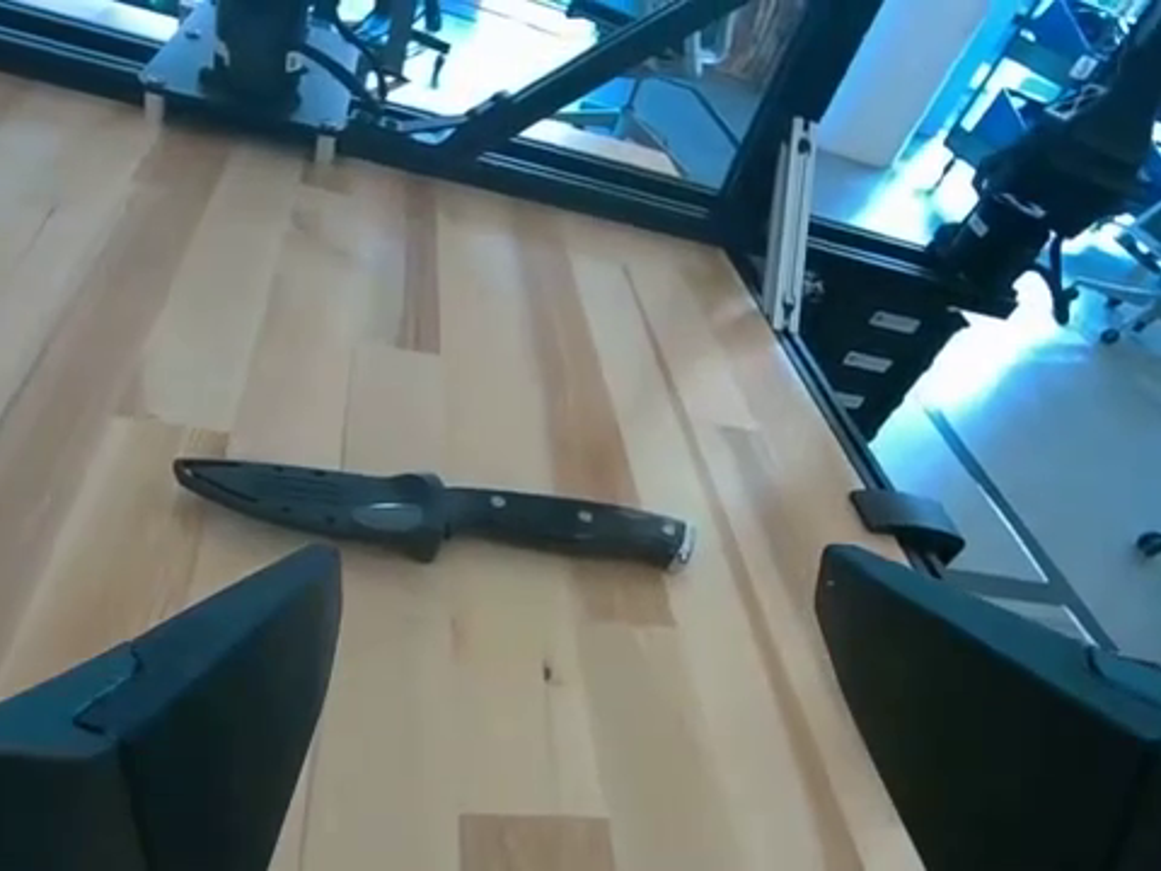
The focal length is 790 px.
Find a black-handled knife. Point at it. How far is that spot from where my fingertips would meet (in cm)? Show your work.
Where the fingertips would meet: at (595, 581), depth ≈ 11.0 cm
Black-handled knife: at (402, 511), depth ≈ 28.7 cm
Ahead = object depth − fingertip depth = 28.7 − 11.0 = 17.7 cm
Right of the fingertips ≈ -5.4 cm
Down from the fingertips ≈ 0.6 cm
Total distance = √(ahead² + right² + down²) = √(17.7² + (-5.4)² + 0.6²) = 18.5 cm
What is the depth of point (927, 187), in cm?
382.3
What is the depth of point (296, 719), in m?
0.09
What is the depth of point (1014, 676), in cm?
7.0
